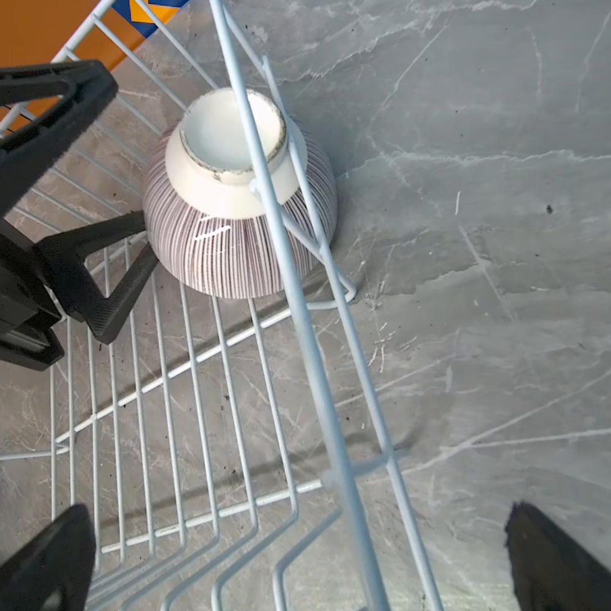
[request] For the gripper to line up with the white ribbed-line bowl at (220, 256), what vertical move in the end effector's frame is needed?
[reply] Go 0.5 centimeters up.
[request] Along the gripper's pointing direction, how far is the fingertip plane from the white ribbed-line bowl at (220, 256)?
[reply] The white ribbed-line bowl at (220, 256): 13.5 centimeters.
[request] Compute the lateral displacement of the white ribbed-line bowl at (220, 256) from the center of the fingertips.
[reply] Approximately 3.8 centimeters left.
